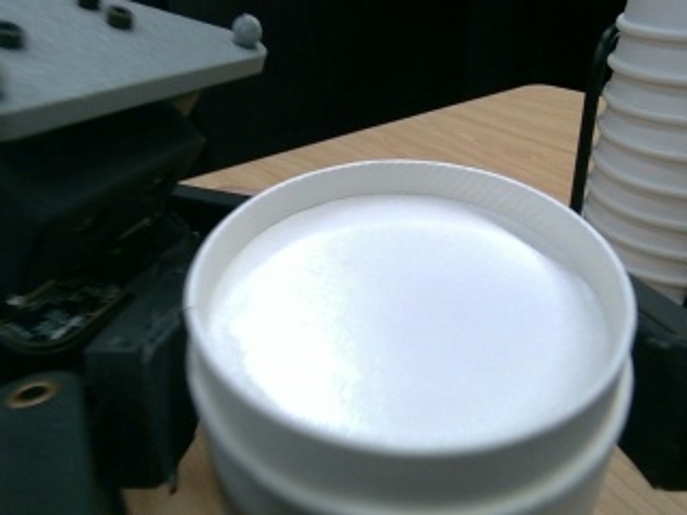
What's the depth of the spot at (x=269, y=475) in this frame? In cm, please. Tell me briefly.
The spot at (x=269, y=475) sits 5.5 cm from the camera.
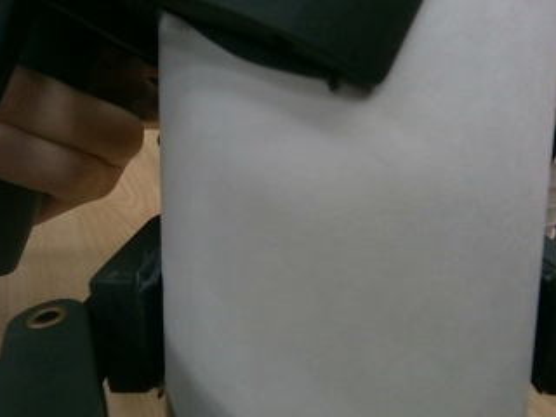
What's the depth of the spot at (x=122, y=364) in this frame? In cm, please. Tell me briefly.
The spot at (x=122, y=364) sits 6.7 cm from the camera.
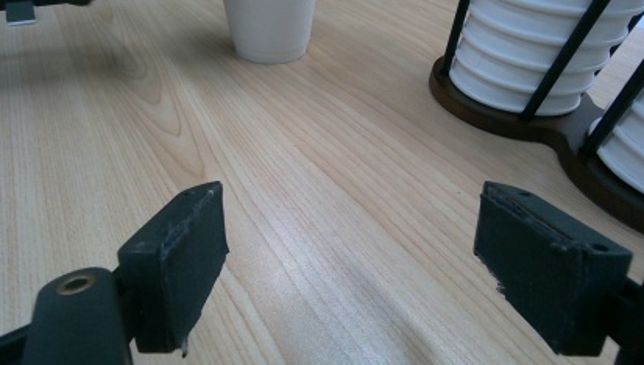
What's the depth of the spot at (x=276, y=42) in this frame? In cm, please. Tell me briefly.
The spot at (x=276, y=42) sits 25.3 cm from the camera.
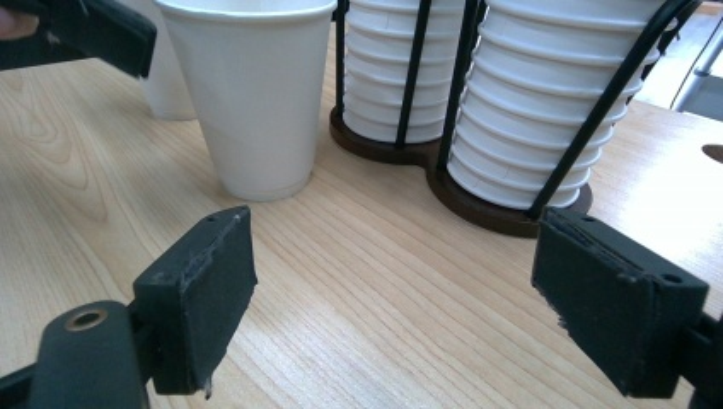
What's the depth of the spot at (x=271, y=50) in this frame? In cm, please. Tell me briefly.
The spot at (x=271, y=50) sits 16.9 cm from the camera.
